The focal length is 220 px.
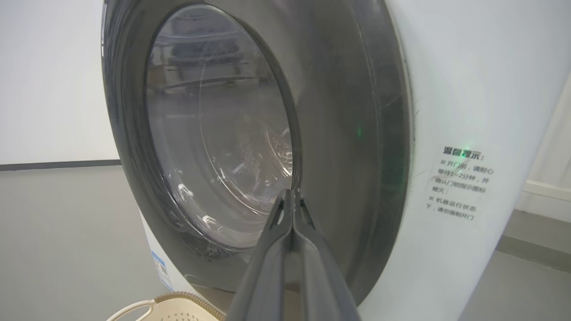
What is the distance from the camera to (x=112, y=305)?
0.493m

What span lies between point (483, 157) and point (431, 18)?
0.070m

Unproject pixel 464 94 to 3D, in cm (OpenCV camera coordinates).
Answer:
(8.5, -3.1, 10.0)

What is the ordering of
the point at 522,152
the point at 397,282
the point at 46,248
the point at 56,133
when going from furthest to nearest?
1. the point at 56,133
2. the point at 46,248
3. the point at 397,282
4. the point at 522,152

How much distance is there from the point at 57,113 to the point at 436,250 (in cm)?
174.1

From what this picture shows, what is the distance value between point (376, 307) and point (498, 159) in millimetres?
126

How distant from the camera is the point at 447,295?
12.0cm

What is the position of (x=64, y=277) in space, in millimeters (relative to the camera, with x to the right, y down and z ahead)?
(-585, 314, 550)

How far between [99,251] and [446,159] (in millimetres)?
884

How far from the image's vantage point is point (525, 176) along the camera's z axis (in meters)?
0.094

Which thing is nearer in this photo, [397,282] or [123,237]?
[397,282]

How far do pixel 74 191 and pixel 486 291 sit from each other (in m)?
1.581

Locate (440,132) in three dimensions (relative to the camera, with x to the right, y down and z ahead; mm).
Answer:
(79, -14, 109)

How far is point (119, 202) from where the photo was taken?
2.958ft

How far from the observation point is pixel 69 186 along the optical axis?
1.011 meters

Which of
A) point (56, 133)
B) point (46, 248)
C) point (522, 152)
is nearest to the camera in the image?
point (522, 152)

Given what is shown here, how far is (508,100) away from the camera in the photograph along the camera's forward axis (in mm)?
91

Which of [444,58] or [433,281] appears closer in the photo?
[444,58]

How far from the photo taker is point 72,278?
0.551 meters

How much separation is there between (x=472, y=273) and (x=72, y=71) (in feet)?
5.579

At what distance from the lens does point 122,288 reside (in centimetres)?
53.6

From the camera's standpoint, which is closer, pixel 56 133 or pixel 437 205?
pixel 437 205

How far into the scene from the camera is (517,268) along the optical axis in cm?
64.1
